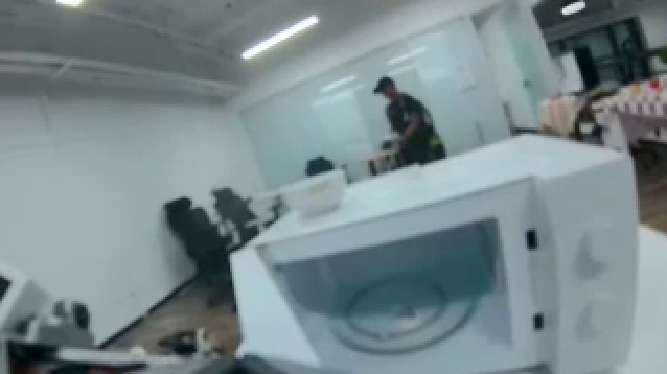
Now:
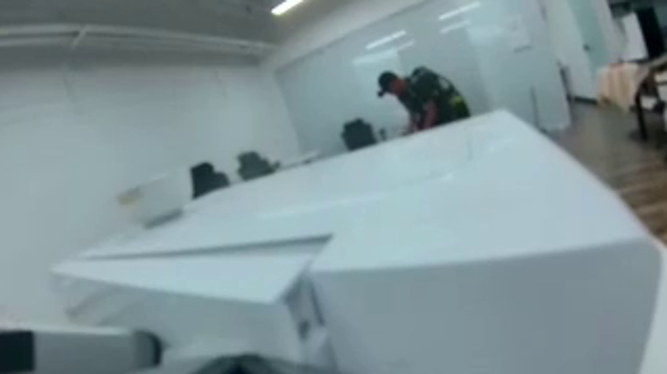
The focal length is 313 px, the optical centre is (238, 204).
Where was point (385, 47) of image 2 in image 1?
[341, 89]
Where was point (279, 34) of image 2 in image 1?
[245, 77]
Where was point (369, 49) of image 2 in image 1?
[325, 91]
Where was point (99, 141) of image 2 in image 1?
[76, 173]
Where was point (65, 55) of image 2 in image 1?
[44, 85]
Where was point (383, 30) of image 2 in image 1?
[340, 74]
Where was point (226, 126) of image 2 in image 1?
[195, 163]
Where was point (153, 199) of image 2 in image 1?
[332, 189]
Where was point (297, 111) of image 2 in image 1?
[262, 150]
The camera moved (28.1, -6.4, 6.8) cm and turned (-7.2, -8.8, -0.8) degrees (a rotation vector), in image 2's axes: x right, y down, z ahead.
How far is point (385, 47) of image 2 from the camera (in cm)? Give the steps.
Same point in image 1: (341, 89)
Lens distortion: too large to triangulate
Depth: about 436.1 cm
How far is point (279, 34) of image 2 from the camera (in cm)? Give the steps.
Same point in image 1: (245, 77)
Lens distortion: too large to triangulate
Depth: about 540.9 cm
